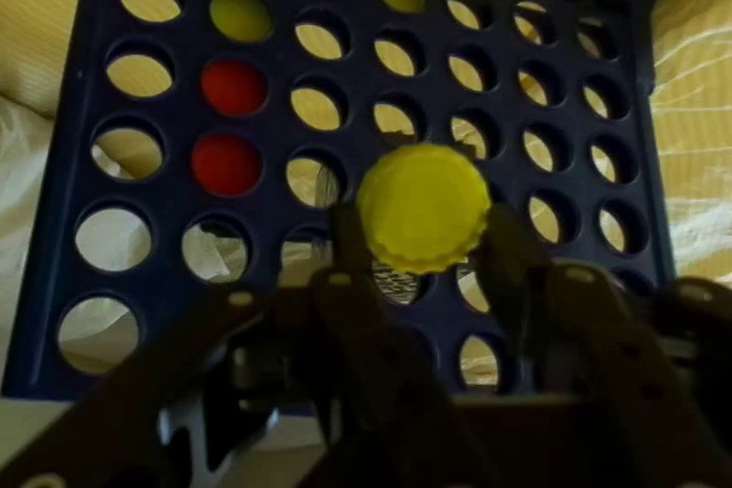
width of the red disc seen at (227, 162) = 2.5 centimeters
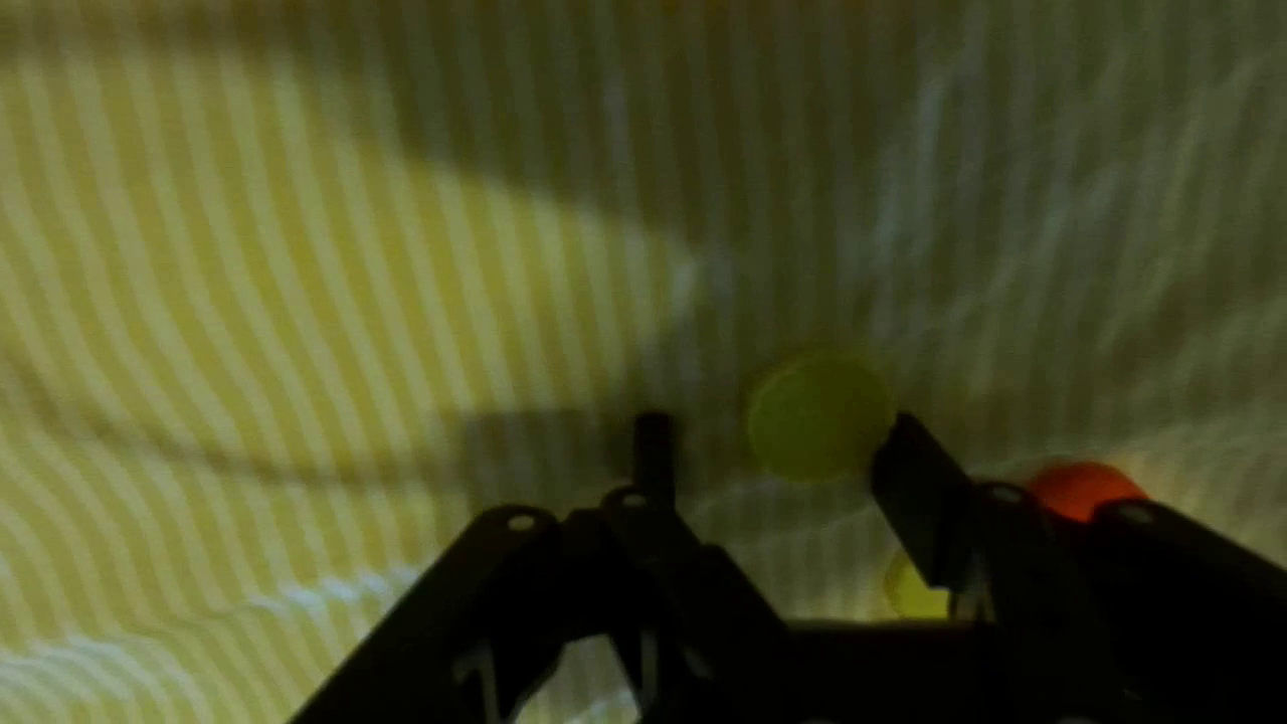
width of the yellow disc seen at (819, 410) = 3.0 centimeters
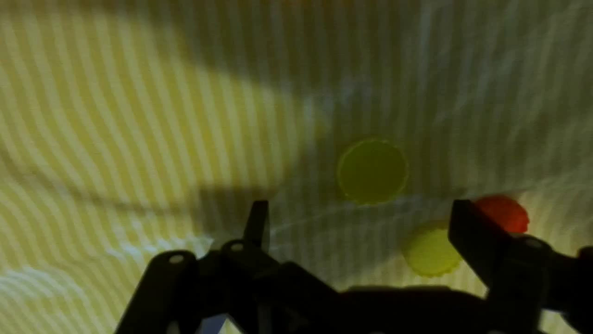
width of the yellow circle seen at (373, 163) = 3.0 centimeters
